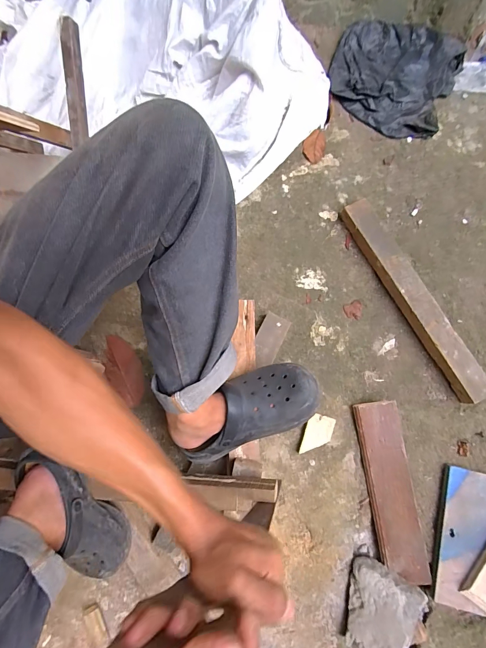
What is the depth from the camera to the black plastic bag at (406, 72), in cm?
86.6
